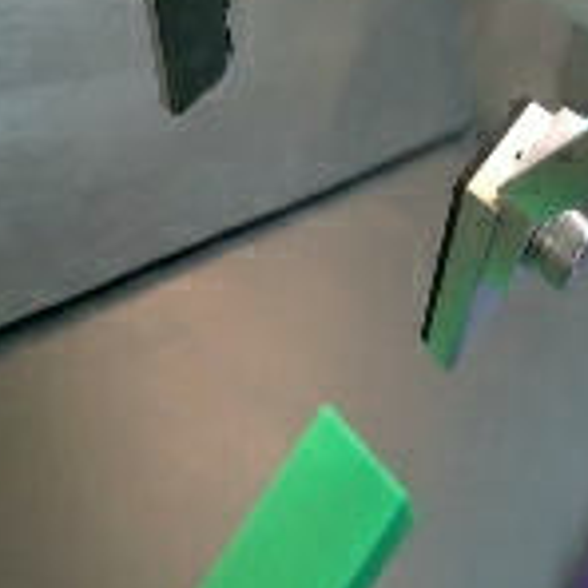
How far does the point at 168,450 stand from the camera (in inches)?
10.66

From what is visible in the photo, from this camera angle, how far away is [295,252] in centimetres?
39.0

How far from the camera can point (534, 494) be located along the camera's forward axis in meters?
0.311

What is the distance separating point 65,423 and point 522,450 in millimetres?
230

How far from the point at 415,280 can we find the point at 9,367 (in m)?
0.246

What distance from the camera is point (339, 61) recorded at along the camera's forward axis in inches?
18.20

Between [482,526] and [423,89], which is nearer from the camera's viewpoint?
[482,526]

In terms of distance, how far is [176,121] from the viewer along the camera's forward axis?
36.0 cm

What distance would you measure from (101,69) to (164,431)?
154 millimetres

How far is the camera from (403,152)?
50.2cm

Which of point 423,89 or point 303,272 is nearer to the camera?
point 303,272

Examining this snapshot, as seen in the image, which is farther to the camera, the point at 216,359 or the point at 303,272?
the point at 303,272

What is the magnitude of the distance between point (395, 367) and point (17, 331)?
0.196 m

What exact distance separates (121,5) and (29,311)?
0.465 feet

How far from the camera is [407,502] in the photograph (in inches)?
6.39

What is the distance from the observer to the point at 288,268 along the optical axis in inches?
14.89

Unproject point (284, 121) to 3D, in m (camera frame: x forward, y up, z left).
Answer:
(0.417, 0.086, 0.007)

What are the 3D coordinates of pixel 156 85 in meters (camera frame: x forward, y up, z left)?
(0.354, 0.089, 0.078)

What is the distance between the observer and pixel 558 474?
324 mm

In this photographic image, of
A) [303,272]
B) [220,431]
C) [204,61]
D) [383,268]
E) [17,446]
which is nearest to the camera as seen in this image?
[204,61]

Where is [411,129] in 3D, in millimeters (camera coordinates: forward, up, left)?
(512, 101, -95)

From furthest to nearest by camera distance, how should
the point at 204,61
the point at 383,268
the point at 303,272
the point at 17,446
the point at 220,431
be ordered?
1. the point at 383,268
2. the point at 303,272
3. the point at 220,431
4. the point at 17,446
5. the point at 204,61

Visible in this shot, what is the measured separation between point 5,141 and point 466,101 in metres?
0.410
